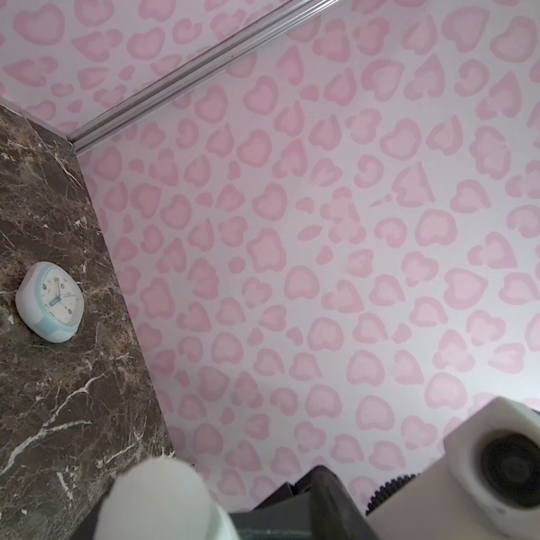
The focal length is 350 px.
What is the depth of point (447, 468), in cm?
13.2
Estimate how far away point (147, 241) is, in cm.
78.6
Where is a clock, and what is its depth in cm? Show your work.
Position in the image: (51, 302)
Opposite edges: (33, 332), (69, 274)
Span in the image = √((69 - 33)² + (332 - 274)²) = 68 px
Physical span ≈ 9.5 cm
Distance = focal length · physical span / span in the image = 350 · 9.5 / 68 = 48.9 cm
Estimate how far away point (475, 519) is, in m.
0.122
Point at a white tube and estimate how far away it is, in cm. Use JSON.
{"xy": [162, 526], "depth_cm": 6.5}
